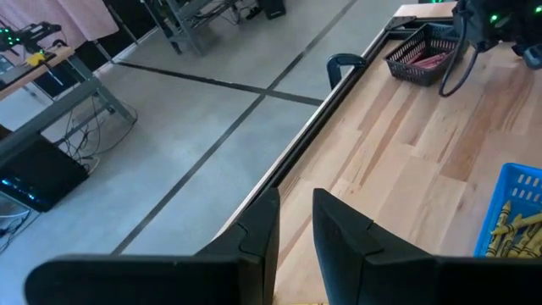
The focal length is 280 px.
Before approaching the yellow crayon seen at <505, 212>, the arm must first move 29.4 centimetres right and 13.7 centimetres down.
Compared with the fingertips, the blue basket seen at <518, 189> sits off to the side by 31.2 centimetres right.
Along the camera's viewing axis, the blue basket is 35.6 centimetres out.
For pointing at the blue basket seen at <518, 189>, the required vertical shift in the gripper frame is down.
